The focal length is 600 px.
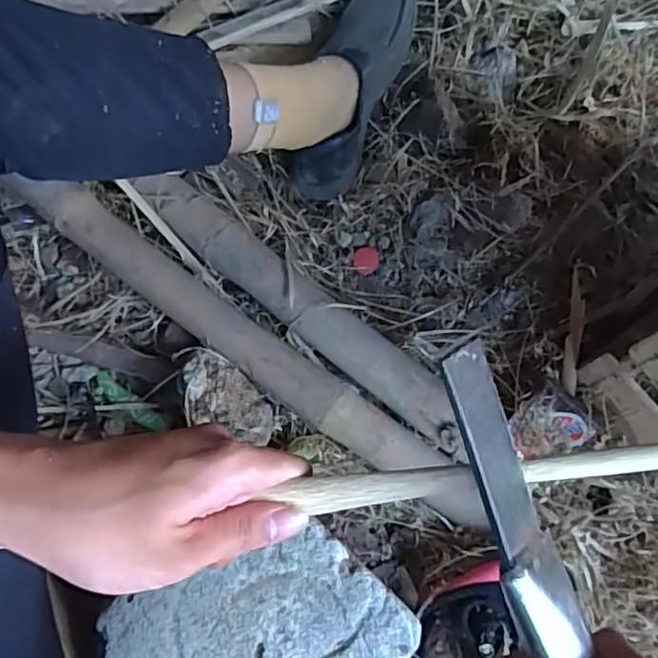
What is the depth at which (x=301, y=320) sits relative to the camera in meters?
0.585

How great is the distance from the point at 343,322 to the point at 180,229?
196 mm

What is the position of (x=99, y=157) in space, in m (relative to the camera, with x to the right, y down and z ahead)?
(-0.188, -0.142, 0.488)

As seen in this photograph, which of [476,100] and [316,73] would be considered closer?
[316,73]

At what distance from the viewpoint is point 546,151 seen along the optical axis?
69.8 centimetres

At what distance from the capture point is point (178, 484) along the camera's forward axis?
257 millimetres

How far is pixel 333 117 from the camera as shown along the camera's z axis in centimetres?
61.4

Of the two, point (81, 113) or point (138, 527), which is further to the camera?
point (81, 113)

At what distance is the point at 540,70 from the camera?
729mm

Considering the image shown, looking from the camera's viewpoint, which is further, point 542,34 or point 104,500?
point 542,34

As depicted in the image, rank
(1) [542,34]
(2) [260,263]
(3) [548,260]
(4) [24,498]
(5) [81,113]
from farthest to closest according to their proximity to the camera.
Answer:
(1) [542,34] > (3) [548,260] > (2) [260,263] > (5) [81,113] > (4) [24,498]

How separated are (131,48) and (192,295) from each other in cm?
22.8

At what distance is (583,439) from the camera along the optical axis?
567mm

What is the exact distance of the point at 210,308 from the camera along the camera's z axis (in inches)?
23.33

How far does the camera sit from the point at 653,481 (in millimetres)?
533

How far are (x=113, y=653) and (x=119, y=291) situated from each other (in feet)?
1.087

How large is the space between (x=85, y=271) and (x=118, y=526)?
45.4 centimetres

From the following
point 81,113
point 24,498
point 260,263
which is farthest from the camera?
point 260,263

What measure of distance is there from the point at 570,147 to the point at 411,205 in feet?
0.677

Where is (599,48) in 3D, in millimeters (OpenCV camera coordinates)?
(330, -343, 707)

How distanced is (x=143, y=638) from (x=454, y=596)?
0.247 m

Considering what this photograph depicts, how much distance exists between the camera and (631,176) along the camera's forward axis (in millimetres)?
665

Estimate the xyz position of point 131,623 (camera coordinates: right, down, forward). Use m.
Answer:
(-0.143, 0.213, 0.455)
